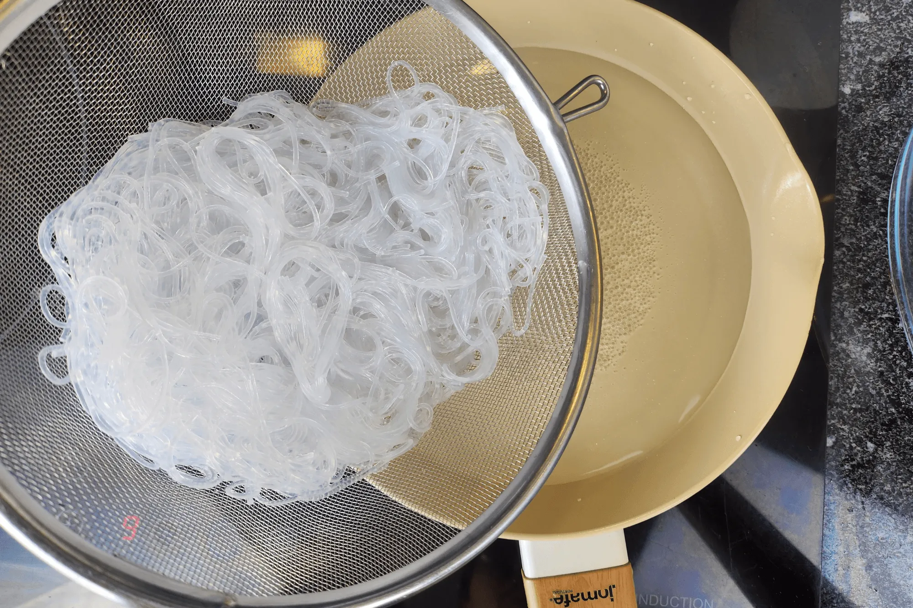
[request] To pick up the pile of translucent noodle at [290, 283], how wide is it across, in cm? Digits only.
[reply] 19.9
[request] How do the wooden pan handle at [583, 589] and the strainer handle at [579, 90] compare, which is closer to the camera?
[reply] strainer handle
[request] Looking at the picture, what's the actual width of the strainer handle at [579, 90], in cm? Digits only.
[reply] 1.2
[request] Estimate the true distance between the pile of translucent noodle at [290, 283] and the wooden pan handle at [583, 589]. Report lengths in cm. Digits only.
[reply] 17.5
